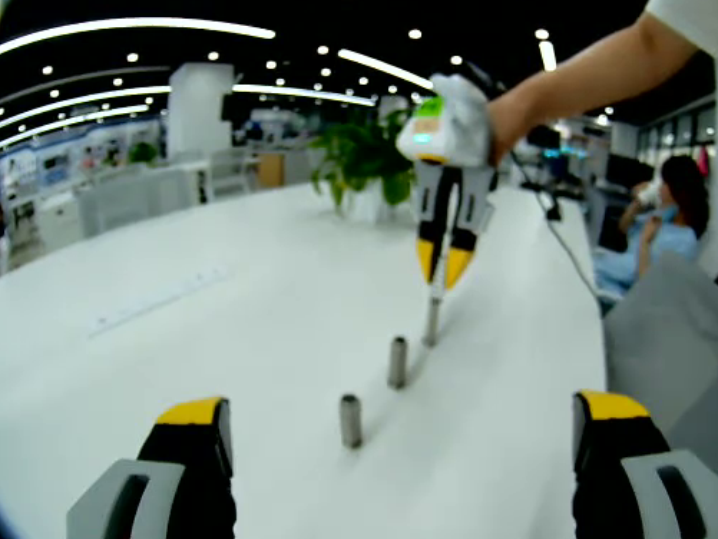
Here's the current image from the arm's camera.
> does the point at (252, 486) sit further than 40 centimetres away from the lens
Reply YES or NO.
NO
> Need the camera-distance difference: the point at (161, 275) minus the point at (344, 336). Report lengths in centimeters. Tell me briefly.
Just about 12.2 centimetres.
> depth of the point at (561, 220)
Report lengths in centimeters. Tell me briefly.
Looks like 90.1 centimetres.
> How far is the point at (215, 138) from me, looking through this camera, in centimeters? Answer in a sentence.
It's roughly 473.6 centimetres from the lens.
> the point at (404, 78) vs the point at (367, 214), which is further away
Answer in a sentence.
The point at (404, 78) is deeper.
